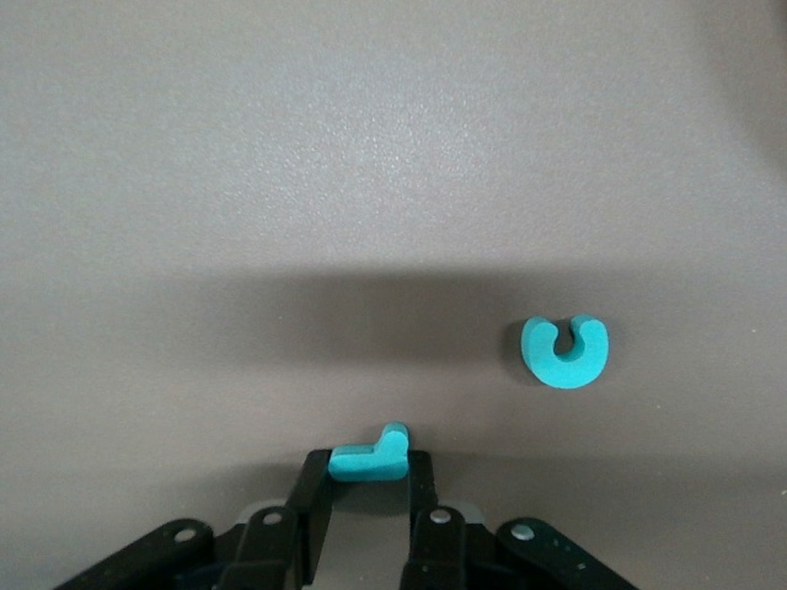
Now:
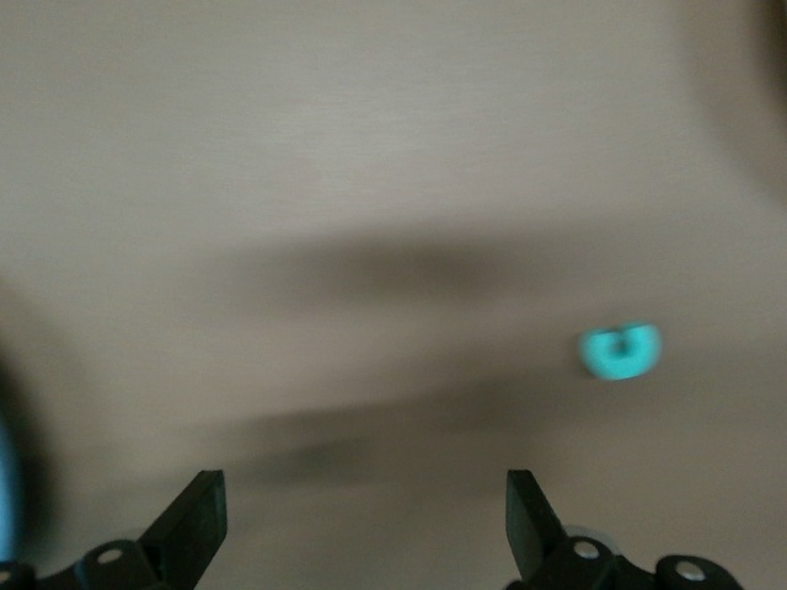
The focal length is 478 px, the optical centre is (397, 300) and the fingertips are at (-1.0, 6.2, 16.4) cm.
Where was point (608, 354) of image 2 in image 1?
[551, 351]
